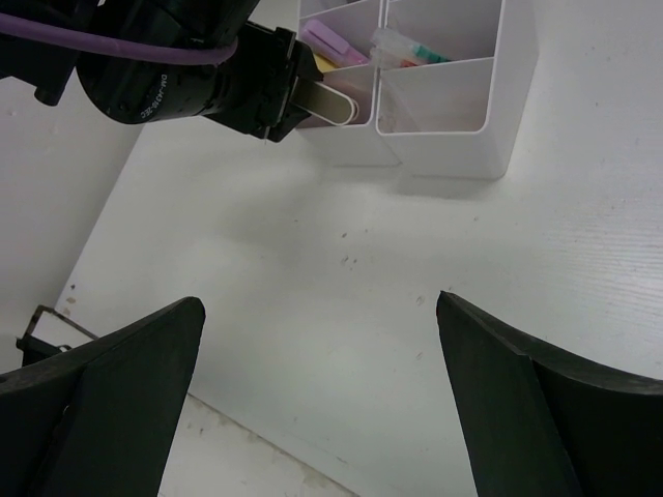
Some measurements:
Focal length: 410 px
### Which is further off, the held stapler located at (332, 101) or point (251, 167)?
point (251, 167)

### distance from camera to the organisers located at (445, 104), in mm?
344 mm

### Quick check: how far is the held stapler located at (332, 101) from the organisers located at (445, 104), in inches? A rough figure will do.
4 in

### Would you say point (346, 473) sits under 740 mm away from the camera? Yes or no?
yes

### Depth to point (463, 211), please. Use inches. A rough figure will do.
14 in

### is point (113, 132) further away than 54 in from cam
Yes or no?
no

